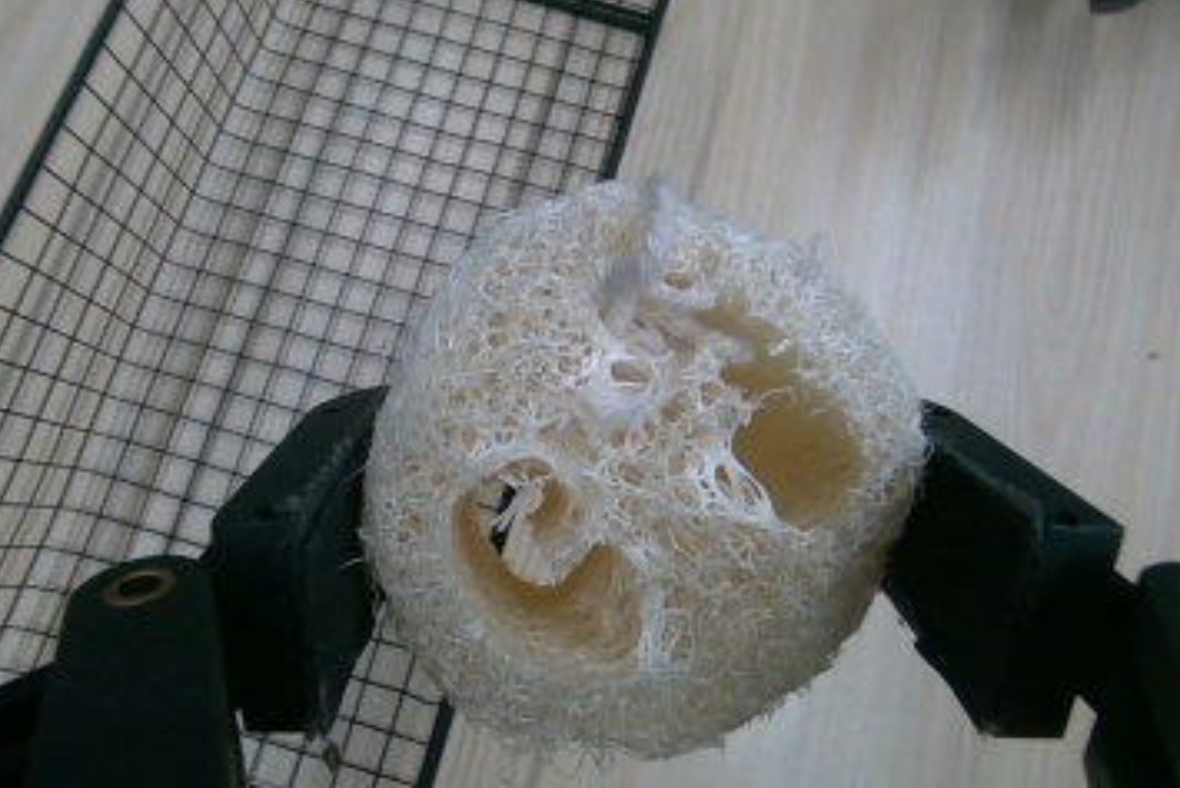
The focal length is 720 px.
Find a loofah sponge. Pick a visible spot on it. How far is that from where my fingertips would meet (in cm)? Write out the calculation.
Where the fingertips would meet: at (623, 437), depth ≈ 11.4 cm
Loofah sponge: at (646, 370), depth ≈ 7.4 cm
Forward = object depth - fingertip depth = 7.4 - 11.4 = -4.0 cm
Right of the fingertips ≈ -0.1 cm
Down from the fingertips ≈ -0.9 cm
Straight-line distance = √(forward² + right² + down²) = √((-4.0)² + (-0.1)² + (-0.9)²) = 4.1 cm
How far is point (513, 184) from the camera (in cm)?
27.3
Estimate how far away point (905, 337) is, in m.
0.270
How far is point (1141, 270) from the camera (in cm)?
28.1
